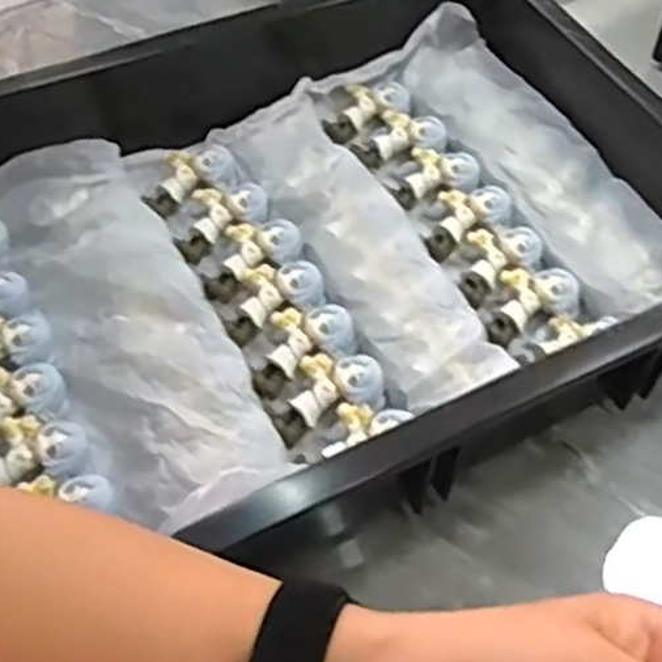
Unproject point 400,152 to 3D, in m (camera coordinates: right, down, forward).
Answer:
(0.045, -0.115, 0.569)

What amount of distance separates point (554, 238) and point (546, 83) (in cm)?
16.5

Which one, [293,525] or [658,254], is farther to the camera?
[658,254]

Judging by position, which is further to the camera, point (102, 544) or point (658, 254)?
point (658, 254)

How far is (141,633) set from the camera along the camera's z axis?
0.323 metres

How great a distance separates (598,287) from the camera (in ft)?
1.611

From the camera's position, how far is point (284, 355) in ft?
1.562

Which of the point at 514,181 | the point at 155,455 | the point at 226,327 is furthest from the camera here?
the point at 514,181

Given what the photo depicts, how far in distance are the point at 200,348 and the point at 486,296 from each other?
16.2cm

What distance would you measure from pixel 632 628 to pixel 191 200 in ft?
1.208

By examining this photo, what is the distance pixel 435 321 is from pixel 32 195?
25.6 cm

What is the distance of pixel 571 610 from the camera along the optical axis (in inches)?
10.64

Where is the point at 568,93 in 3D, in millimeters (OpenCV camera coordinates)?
(170, -169, 621)

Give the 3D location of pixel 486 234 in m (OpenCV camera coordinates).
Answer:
(0.091, -0.057, 0.520)

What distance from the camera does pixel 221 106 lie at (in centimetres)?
60.2

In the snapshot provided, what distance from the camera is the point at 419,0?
1.958 feet

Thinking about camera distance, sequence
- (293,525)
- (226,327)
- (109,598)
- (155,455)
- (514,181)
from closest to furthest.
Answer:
1. (109,598)
2. (293,525)
3. (155,455)
4. (226,327)
5. (514,181)

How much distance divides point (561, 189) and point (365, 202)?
121 mm

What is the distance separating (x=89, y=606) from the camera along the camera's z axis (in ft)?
1.043

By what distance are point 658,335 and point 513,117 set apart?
0.214 metres

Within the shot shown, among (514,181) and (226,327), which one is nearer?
(226,327)

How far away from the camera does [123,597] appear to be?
32.2 cm

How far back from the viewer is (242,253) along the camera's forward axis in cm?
51.3
